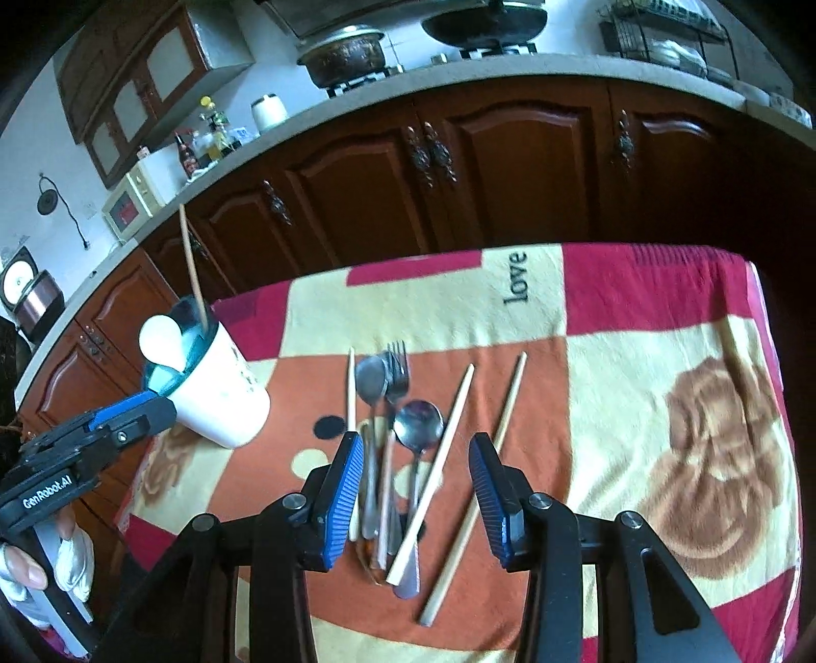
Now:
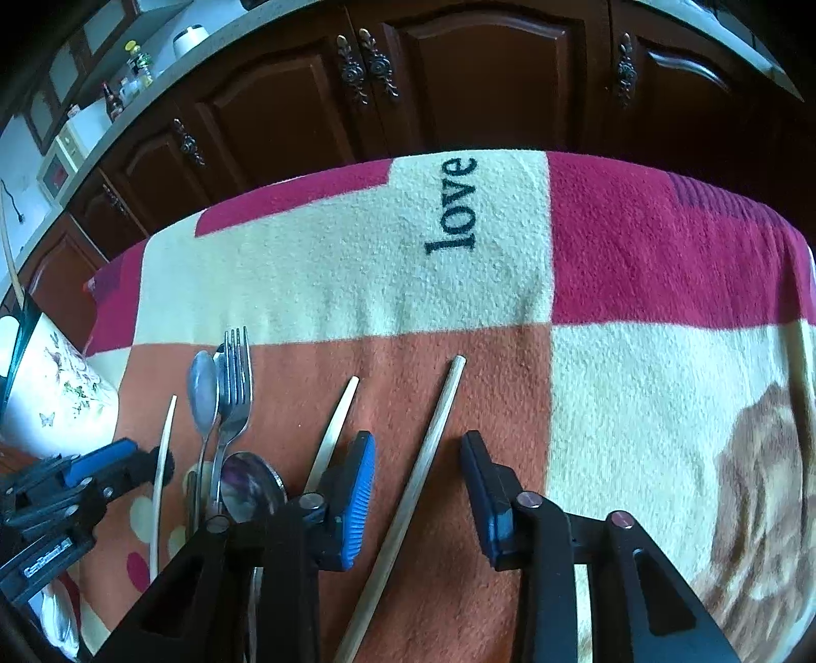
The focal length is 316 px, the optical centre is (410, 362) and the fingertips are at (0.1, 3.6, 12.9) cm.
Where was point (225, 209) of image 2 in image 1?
[371, 270]
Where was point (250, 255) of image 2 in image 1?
[395, 301]
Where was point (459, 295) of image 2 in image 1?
[521, 324]
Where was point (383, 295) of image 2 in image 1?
[483, 325]
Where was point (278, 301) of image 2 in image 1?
[418, 329]
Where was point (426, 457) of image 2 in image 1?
[512, 398]
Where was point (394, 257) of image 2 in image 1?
[488, 306]
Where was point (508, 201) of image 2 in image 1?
[543, 276]
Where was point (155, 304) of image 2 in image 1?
[304, 328]
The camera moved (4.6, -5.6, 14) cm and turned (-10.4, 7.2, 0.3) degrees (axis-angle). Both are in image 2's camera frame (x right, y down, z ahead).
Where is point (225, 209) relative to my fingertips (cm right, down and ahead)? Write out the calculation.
In image 1: (371, 270)
Lens distortion: too large to triangulate
Depth ~ 18.2 cm
Right of the camera ~ -13.6 cm
Down from the camera ~ -11.3 cm
Offset = (right, down, depth) - fingertips = (-13.6, -11.3, 18.2) - (0.1, 3.6, 12.9) = (-13.7, -14.9, 5.3) cm
Between the fingers? no
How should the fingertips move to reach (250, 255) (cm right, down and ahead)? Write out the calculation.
In image 1: (395, 301)
Lens distortion: too large to triangulate
Depth ~ 17.7 cm
Right of the camera ~ -10.4 cm
Down from the camera ~ -7.0 cm
Offset = (right, down, depth) - fingertips = (-10.4, -7.0, 17.7) - (0.1, 3.6, 12.9) = (-10.5, -10.6, 4.8) cm
Between the fingers? no
